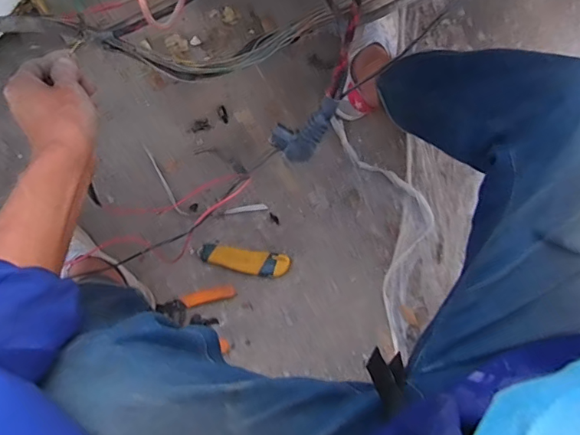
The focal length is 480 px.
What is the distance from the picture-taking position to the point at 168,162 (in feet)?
2.949

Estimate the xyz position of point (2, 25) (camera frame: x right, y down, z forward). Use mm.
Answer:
(-338, -226, 577)

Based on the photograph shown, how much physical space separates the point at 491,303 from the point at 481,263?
0.155 feet

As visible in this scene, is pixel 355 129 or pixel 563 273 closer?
pixel 563 273

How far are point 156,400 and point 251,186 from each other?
1.930 feet

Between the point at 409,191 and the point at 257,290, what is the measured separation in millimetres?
330

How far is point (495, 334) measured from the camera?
559 mm

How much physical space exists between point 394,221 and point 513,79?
1.092 ft

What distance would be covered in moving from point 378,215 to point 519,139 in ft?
1.120

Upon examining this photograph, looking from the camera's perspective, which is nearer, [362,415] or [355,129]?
[362,415]

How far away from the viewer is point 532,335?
1.789 ft

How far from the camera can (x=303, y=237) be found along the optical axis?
2.789ft

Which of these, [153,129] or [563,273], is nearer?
[563,273]

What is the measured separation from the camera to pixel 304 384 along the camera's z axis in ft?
1.503

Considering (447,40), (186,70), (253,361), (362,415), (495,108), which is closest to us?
(362,415)

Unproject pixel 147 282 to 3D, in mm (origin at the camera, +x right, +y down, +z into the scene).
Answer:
(-233, 106, 798)

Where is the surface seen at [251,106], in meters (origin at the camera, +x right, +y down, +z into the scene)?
(-0.075, -0.218, 0.947)

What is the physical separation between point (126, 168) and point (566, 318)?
2.397 feet

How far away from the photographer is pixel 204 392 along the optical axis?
0.352m

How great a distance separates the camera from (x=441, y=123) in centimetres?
69.0

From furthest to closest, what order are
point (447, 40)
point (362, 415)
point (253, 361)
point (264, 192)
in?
point (447, 40) > point (264, 192) > point (253, 361) > point (362, 415)

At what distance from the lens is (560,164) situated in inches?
20.23

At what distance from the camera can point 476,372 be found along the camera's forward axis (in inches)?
16.41
